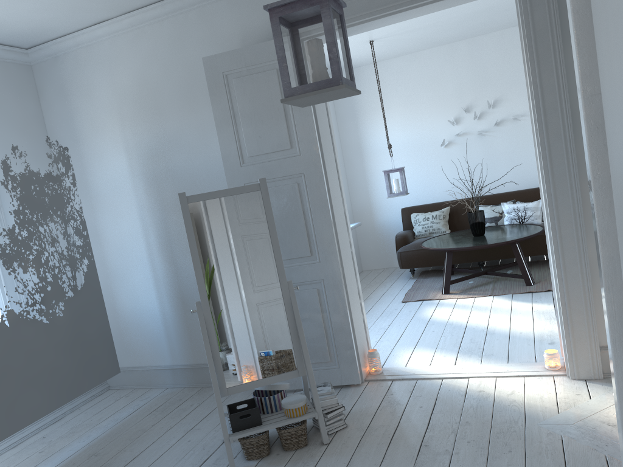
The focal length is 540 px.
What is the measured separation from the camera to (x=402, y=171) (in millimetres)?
6084

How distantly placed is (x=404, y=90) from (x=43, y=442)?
18.9 feet

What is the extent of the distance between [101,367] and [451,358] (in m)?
2.53

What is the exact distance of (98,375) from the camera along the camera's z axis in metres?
3.88

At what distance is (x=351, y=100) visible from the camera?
745 centimetres

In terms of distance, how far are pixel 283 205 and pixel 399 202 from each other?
4139 mm

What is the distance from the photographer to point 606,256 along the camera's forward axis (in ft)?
1.89

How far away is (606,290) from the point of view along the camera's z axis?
23.0 inches

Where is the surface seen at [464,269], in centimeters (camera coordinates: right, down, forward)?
(177, 30, 624)

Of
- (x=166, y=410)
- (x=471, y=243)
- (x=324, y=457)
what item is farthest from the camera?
(x=471, y=243)

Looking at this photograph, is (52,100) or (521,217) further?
(521,217)

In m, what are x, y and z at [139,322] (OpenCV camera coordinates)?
(-1.40, 0.64, 4.38)

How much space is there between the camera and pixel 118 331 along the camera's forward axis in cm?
448

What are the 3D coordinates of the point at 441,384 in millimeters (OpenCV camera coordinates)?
(838, 911, 3479)

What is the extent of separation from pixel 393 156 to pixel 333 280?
4.17 metres

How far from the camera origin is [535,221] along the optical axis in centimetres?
631

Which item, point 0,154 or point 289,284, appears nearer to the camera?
point 289,284

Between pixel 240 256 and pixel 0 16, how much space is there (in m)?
2.26

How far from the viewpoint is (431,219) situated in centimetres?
688

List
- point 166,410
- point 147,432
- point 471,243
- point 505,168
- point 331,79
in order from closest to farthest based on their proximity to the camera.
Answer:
point 331,79 → point 147,432 → point 166,410 → point 471,243 → point 505,168

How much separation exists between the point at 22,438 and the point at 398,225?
17.1ft

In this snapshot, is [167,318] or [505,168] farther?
[505,168]

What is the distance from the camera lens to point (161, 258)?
13.7ft
